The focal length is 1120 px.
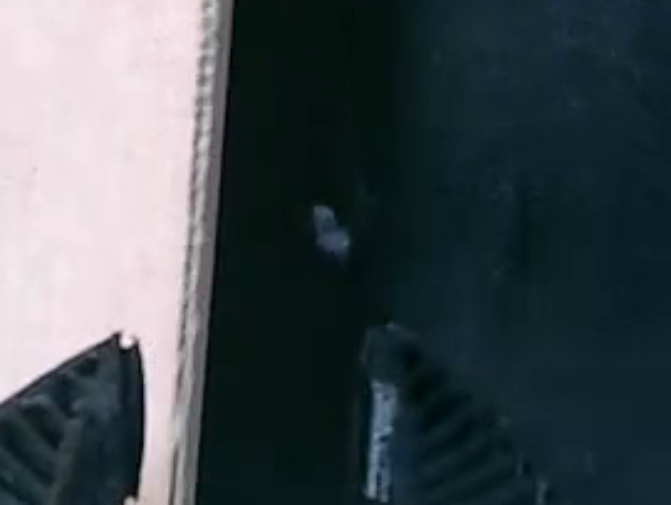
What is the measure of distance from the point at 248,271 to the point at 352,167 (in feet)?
0.079

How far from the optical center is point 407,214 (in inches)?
7.25

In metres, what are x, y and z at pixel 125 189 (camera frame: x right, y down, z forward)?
(-0.035, -0.010, 0.183)

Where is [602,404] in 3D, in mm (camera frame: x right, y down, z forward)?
(43, 24, 187)

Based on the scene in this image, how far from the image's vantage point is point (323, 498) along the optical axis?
7.44 inches

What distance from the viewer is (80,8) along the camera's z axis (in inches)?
7.09

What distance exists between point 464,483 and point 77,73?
0.338 feet

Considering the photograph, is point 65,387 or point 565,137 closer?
point 65,387

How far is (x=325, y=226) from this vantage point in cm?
18.4

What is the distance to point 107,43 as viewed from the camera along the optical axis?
0.181 m

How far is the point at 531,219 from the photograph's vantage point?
184mm

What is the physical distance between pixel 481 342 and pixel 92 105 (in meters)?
0.075

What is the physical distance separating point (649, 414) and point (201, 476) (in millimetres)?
73

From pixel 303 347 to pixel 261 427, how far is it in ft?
0.050

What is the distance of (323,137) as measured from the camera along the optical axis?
183 millimetres

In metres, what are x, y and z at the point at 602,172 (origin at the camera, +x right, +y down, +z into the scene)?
(0.042, -0.013, 0.183)

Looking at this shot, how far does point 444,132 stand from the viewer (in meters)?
0.183

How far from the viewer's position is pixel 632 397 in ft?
0.614

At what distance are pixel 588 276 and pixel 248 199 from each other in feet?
0.183

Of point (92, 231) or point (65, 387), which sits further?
point (92, 231)
